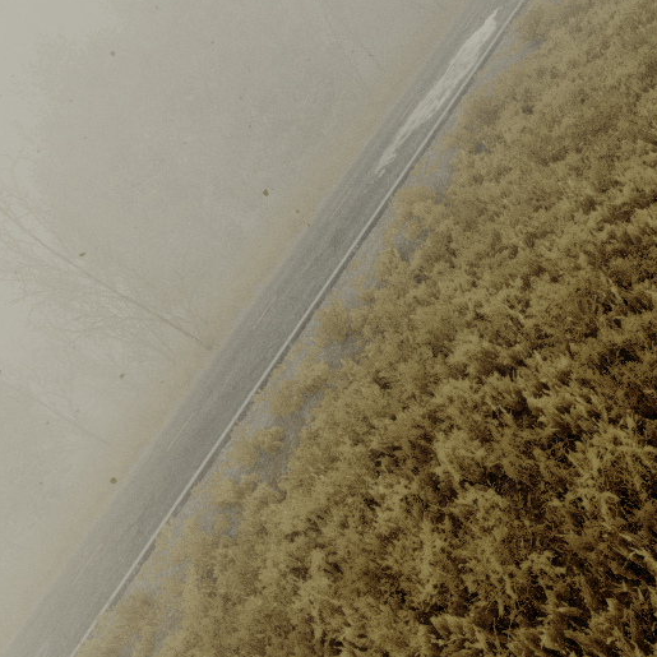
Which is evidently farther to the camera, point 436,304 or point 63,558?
point 63,558

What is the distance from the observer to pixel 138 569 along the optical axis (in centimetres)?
947

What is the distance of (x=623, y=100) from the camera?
5.83 meters

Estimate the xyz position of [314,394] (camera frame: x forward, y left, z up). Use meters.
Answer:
(8.25, 0.31, -1.36)

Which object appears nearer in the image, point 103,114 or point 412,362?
point 412,362

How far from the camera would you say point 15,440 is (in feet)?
84.3

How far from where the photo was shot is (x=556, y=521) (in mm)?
3519

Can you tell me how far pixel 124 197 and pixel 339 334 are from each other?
24138mm

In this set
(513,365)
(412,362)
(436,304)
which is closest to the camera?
(513,365)

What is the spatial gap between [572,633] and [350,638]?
2.22 meters

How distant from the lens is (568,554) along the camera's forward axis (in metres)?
3.40

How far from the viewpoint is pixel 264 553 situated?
5826 millimetres

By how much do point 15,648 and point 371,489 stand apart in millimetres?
16006

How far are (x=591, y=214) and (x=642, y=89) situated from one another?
8.48ft

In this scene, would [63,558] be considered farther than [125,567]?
Yes

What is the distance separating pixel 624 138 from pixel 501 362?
11.1 ft

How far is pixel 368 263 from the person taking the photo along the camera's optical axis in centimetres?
1043

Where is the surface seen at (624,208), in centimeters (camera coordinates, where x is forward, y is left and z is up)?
(507, -345, 140)

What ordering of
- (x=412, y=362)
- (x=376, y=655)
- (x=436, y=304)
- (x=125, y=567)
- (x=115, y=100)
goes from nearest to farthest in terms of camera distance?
(x=376, y=655) < (x=412, y=362) < (x=436, y=304) < (x=125, y=567) < (x=115, y=100)

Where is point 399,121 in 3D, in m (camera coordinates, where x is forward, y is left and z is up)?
(16.21, -2.70, 7.96)

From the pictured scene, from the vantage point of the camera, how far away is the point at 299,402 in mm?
8390

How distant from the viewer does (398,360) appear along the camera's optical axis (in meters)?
6.31

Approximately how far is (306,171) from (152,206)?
37.7ft
